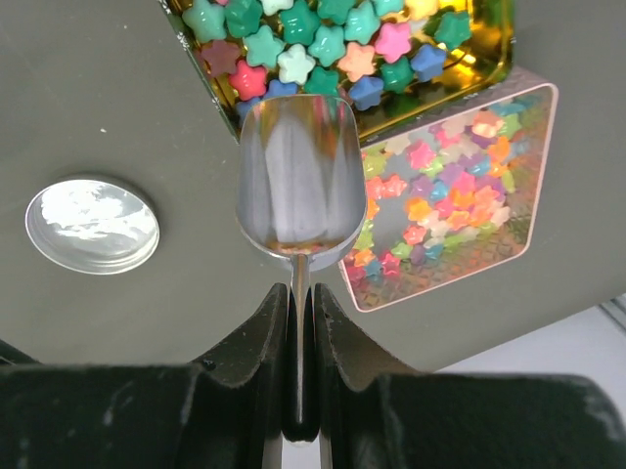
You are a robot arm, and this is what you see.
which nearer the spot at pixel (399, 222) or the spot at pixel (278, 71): The spot at pixel (278, 71)
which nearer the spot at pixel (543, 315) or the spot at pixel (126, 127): The spot at pixel (126, 127)
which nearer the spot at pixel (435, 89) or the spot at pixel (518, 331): The spot at pixel (435, 89)
